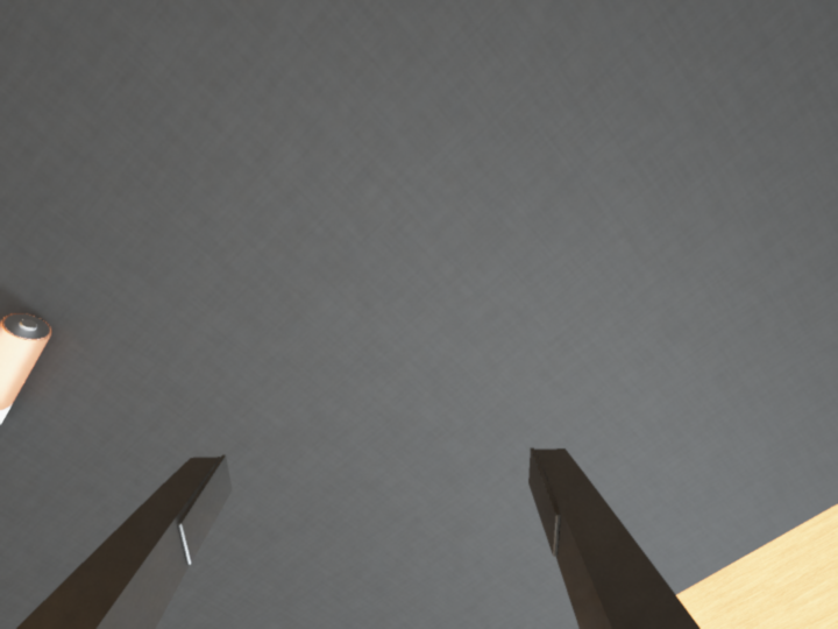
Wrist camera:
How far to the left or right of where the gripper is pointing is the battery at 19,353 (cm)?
13.1 cm to the left
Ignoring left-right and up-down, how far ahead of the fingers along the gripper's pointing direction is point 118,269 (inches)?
3.2 in
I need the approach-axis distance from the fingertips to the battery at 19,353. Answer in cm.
6.8 cm
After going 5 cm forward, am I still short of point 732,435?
yes
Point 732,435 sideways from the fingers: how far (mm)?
145 mm to the right
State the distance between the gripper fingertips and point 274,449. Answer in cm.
11.8 cm
